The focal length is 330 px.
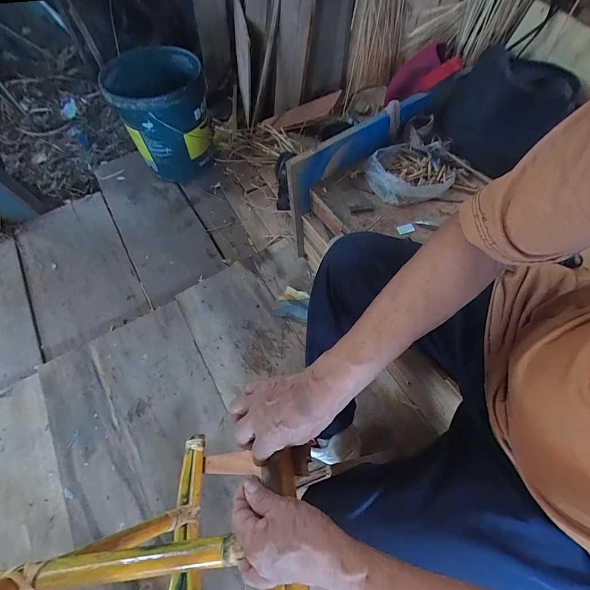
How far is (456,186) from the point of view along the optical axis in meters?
0.70

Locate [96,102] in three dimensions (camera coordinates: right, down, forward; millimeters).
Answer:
(-1036, -1006, 1704)

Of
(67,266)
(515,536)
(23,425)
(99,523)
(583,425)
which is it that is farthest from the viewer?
(67,266)

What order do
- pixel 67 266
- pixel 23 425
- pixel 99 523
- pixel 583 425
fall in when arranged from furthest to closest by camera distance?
pixel 67 266 > pixel 23 425 > pixel 99 523 > pixel 583 425

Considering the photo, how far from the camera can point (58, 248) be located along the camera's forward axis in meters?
1.09

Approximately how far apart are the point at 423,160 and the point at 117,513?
1015 mm

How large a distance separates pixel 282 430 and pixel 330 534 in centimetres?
9.7

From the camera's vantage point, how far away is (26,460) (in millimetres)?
761

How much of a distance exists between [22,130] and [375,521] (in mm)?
2232

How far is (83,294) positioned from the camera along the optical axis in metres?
1.00

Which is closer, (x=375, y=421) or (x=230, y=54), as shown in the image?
(x=375, y=421)

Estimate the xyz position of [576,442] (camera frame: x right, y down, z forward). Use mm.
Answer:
(233, 122, 271)

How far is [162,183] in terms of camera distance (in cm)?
121.0

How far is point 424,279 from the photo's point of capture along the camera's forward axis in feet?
1.03

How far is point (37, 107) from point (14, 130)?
0.19 meters

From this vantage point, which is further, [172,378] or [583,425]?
[172,378]

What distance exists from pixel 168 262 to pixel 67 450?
55.7cm

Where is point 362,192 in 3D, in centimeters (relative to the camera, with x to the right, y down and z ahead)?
(14.6, -22.0, 70.5)

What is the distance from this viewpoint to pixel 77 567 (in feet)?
1.25

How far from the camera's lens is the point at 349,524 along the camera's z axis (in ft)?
1.16

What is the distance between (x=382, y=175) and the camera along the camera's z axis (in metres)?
0.67

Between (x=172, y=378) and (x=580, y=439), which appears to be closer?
(x=580, y=439)

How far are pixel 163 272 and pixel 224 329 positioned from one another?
292mm
